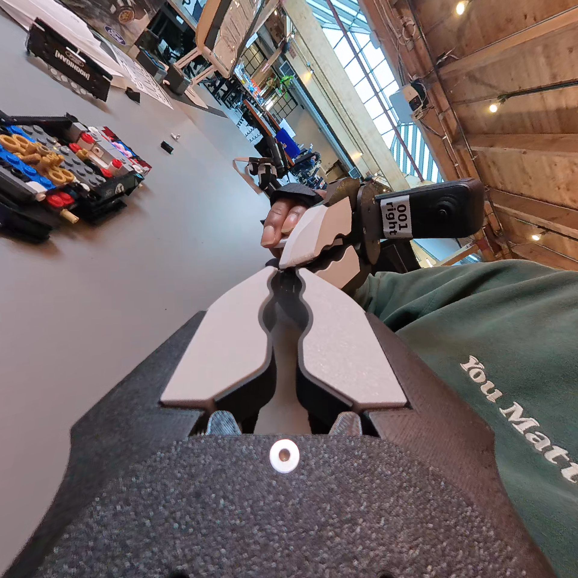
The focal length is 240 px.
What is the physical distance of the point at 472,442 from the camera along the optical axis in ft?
0.182

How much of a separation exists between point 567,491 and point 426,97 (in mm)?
5203

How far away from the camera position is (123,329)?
0.153 metres

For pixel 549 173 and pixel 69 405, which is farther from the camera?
pixel 549 173

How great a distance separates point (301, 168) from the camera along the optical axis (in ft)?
15.313

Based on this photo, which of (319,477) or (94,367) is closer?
(319,477)

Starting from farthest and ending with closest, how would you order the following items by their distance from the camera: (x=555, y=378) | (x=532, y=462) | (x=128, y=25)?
(x=128, y=25) > (x=555, y=378) > (x=532, y=462)

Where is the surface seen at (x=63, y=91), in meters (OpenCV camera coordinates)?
(-0.229, -0.200, 0.246)

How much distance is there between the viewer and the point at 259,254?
0.410 m

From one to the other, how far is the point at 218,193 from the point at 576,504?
510 mm

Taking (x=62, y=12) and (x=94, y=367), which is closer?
(x=94, y=367)

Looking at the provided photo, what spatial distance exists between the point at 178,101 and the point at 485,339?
39.19 inches

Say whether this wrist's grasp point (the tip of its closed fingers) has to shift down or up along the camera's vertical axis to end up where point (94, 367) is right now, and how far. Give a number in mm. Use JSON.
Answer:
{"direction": "down", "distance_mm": 51}

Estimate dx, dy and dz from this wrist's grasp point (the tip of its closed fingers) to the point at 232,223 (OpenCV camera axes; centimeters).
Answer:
(-9.1, -9.7, 25.3)

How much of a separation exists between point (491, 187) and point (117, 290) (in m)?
6.070

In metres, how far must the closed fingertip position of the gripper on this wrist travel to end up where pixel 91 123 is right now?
0.283

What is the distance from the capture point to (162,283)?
0.201 m

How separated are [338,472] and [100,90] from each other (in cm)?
41.0

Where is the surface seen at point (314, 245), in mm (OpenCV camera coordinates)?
(16, -27, 151)

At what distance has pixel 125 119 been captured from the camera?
0.316 m

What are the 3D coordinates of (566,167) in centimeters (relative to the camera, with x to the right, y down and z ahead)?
(352.9, -154.7, 308.8)

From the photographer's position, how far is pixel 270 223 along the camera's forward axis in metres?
0.183

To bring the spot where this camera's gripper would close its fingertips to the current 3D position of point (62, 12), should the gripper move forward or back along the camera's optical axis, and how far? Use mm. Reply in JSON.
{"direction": "forward", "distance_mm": 150}

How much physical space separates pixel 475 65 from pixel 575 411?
463.4 centimetres

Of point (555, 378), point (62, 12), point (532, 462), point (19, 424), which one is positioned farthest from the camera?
point (62, 12)

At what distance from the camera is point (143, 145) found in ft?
1.032

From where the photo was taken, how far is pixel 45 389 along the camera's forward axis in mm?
109
